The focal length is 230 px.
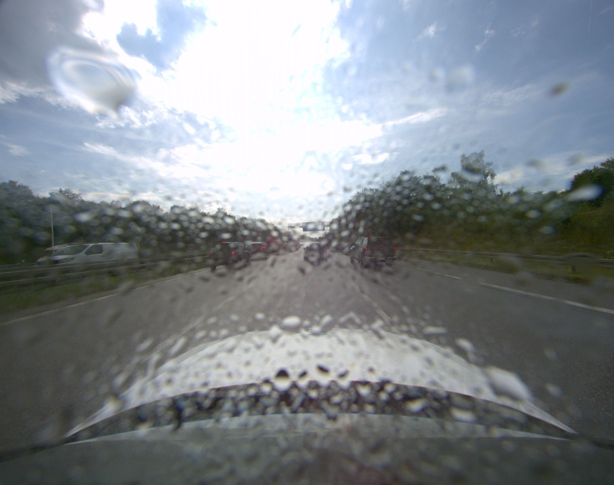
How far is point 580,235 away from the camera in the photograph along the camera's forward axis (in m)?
15.1

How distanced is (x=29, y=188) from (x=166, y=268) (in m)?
67.5

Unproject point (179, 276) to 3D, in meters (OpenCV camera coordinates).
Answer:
(-6.43, 1.68, 11.21)

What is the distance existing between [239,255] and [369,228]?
161 ft

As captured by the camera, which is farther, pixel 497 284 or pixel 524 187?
pixel 524 187

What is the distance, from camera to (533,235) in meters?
18.0

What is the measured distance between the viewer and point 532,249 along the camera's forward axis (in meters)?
16.6

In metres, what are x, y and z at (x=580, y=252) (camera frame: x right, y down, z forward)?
(16.03, 0.67, 13.68)

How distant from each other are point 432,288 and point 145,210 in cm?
8700

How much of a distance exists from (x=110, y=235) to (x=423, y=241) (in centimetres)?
7886

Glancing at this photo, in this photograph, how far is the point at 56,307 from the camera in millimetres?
6200

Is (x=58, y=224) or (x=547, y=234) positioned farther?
(x=58, y=224)

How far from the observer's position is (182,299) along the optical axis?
6.51 meters

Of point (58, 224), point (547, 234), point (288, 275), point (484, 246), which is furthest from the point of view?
point (58, 224)

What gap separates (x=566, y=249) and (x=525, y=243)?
324cm

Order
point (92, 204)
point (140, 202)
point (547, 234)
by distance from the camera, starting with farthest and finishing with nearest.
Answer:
point (140, 202), point (92, 204), point (547, 234)

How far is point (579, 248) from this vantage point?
556 inches

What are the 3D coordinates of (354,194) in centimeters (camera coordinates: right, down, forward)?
(1241, -1302, 6520)

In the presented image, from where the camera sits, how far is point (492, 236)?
72.1 ft

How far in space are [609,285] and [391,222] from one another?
33209mm

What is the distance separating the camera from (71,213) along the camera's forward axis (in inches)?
2084

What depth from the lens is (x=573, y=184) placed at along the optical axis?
56908 millimetres

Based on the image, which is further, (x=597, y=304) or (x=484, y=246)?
(x=484, y=246)
